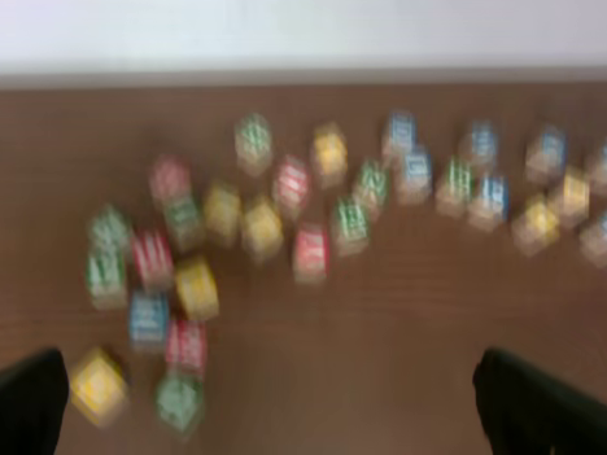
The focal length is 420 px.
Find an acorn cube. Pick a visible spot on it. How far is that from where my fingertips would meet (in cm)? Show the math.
Where the fingertips would meet: pixel (263, 370), depth ~ 9.5 cm
Acorn cube: pixel (254, 145), depth ~ 45.7 cm
Ahead = object depth - fingertip depth = 45.7 - 9.5 = 36.2 cm
Right of the fingertips ~ -1.3 cm
Down from the fingertips ~ -11.6 cm
Total distance = sqrt(ahead**2 + right**2 + down**2) = sqrt(36.2**2 + (-1.3)**2 + (-11.6)**2) = 38.0 cm
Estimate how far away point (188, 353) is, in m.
0.346
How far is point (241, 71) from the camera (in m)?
0.547
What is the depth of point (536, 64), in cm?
63.4
